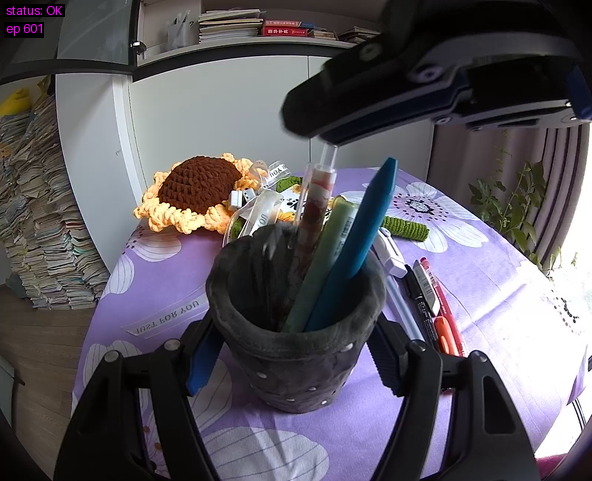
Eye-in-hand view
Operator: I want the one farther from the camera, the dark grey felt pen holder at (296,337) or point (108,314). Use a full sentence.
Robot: Given the dark grey felt pen holder at (296,337) and point (108,314), the farther one from the lens is point (108,314).
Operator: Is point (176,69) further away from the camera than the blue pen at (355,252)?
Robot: Yep
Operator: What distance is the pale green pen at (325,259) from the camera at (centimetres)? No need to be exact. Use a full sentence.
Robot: In this image, the depth of the pale green pen at (325,259) is roughly 9 cm.
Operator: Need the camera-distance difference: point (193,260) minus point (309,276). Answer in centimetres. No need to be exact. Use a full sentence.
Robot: The range offset of point (193,260) beyond point (309,276) is 15 cm.
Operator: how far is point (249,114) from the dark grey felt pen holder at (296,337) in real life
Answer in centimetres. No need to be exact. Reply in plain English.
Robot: Straight-line distance, the dark grey felt pen holder at (296,337) to point (249,114): 62 cm.
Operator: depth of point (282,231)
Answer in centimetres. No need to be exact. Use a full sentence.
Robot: The distance between the lens and point (282,231) is 11 cm.
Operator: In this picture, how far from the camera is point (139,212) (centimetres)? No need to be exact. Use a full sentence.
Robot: Relative to the camera, point (139,212) sits at a depth of 25 cm.
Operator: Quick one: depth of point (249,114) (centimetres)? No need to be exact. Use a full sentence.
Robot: The photo places point (249,114) at a depth of 54 cm.
